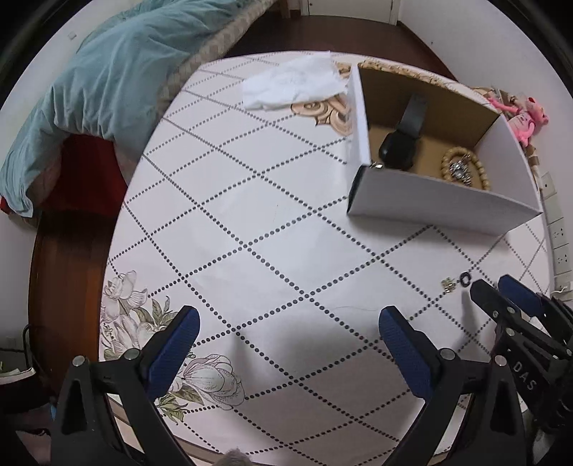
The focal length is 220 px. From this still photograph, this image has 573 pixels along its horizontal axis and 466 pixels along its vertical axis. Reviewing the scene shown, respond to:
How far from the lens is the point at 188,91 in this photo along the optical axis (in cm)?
25.0

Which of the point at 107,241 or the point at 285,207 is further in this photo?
the point at 107,241

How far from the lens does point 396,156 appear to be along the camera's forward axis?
16.4 centimetres

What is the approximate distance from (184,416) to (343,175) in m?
0.26

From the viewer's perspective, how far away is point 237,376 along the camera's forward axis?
0.15m

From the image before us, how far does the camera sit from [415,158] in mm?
181

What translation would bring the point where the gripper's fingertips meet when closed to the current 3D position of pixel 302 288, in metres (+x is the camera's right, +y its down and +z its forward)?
(0.011, -0.001, 0.031)

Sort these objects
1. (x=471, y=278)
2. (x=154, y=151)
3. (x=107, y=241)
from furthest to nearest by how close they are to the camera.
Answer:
(x=107, y=241) → (x=154, y=151) → (x=471, y=278)

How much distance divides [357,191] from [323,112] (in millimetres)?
134

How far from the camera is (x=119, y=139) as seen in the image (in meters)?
0.21

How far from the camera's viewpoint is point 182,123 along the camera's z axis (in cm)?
22.8

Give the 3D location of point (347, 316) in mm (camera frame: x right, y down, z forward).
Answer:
(44, 54, 153)

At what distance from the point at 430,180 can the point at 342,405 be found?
16.9 centimetres

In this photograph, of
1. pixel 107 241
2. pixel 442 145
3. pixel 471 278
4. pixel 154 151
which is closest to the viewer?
pixel 471 278

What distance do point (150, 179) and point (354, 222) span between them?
0.22m

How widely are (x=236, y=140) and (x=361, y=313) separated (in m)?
0.20

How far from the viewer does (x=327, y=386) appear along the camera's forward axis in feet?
0.46

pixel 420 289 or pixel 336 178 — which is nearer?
pixel 420 289

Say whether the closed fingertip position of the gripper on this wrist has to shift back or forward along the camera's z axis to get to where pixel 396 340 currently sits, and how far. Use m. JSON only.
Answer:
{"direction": "back", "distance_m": 0.043}

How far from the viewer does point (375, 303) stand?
153mm

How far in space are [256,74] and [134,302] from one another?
0.33 meters

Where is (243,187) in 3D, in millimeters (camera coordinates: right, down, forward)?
(-40, -50, 190)

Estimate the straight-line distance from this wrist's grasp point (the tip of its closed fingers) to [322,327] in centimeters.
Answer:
4.4

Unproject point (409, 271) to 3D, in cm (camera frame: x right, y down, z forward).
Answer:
(9.8, 2.3, 15.6)

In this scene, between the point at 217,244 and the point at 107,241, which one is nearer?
the point at 217,244

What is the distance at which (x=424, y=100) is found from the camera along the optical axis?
13.7 cm

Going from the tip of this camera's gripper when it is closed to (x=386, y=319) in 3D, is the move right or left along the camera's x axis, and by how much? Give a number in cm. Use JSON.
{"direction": "right", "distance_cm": 5.2}
